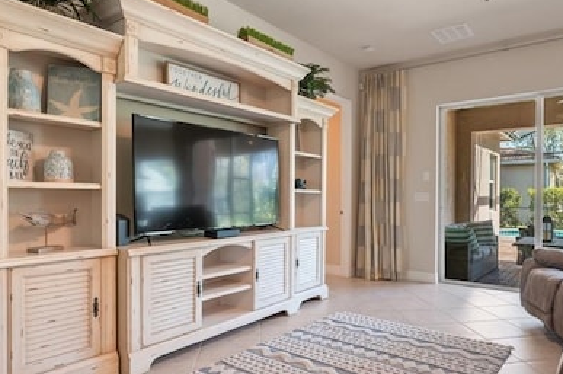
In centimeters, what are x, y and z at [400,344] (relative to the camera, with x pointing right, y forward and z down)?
(85, 252, 111)

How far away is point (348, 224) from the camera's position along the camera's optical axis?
4921 mm

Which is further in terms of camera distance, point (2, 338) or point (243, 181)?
point (243, 181)

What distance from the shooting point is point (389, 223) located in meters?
4.64

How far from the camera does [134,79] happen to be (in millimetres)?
2360

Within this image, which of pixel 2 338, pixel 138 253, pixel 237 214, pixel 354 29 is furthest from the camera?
pixel 354 29

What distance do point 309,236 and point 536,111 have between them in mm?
2856

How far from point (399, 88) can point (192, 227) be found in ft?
10.5

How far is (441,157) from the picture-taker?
4.44m

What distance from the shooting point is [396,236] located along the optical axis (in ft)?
15.1

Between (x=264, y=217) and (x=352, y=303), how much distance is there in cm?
127

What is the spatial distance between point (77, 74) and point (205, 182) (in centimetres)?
100

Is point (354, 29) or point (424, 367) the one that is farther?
point (354, 29)

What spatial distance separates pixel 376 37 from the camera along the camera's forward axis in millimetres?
3935

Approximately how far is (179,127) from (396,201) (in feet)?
9.53

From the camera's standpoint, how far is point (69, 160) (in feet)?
7.60

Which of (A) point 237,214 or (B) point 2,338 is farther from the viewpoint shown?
(A) point 237,214

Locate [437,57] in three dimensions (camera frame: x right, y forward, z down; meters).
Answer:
(1.88, 4.32, -1.55)

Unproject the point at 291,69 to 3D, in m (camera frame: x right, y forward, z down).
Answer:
(0.11, 3.27, -1.01)

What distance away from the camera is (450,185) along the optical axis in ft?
14.7

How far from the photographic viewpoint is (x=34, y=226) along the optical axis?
2325mm

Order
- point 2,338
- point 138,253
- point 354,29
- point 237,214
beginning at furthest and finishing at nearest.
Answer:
point 354,29, point 237,214, point 138,253, point 2,338

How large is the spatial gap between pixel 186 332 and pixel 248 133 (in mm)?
1717
